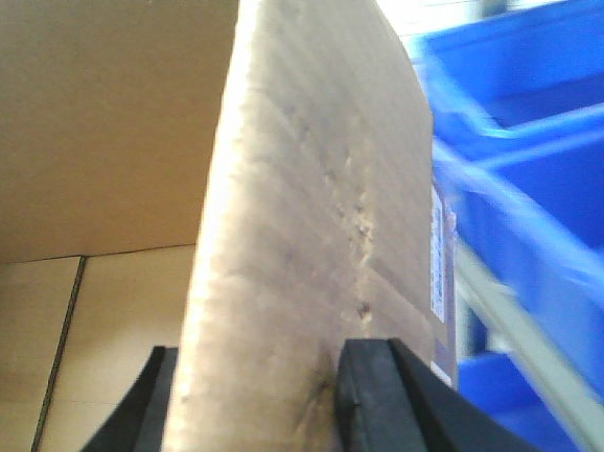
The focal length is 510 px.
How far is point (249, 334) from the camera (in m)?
0.084
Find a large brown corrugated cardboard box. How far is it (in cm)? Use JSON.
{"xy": [79, 109], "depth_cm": 26.4}
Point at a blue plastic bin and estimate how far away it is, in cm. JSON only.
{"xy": [514, 80], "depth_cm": 92.5}
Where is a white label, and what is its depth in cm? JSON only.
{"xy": [438, 276], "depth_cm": 20.7}
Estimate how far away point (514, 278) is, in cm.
62.7
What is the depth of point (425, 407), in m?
0.082
